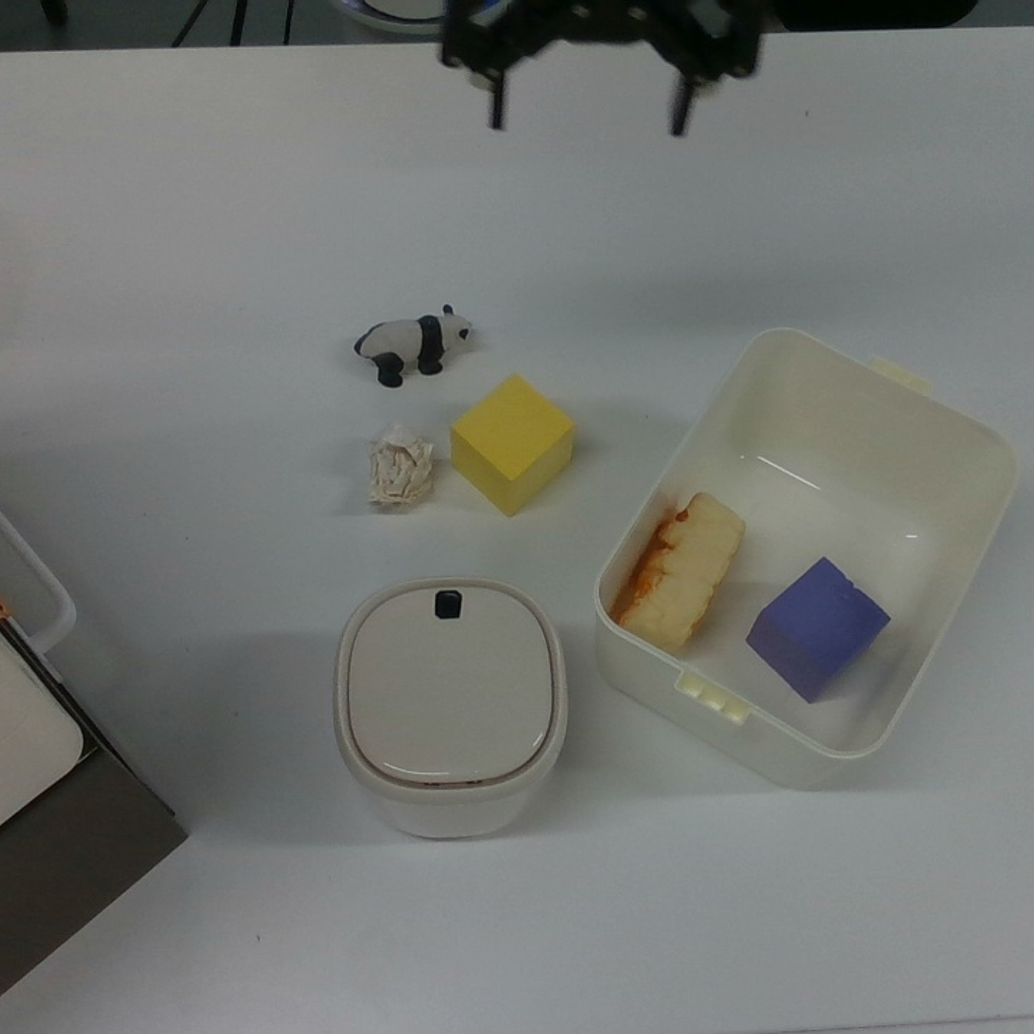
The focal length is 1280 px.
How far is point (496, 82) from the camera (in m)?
0.622
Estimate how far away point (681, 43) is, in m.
0.591
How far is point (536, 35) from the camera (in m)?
0.586
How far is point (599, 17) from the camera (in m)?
0.583
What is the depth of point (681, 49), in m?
0.593
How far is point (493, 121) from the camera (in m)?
0.646
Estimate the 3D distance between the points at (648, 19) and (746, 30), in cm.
4.9
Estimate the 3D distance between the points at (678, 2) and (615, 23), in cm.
3.0
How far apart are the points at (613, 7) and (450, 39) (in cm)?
7.7
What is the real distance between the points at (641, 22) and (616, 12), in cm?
1.3
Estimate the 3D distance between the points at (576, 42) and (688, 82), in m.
0.062
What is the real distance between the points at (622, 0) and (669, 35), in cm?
2.8
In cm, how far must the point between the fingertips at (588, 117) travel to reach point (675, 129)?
4.6
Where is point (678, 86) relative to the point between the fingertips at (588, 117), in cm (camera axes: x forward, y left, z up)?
-2.1, -4.4, 0.8
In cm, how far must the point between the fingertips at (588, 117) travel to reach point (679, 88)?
5.0
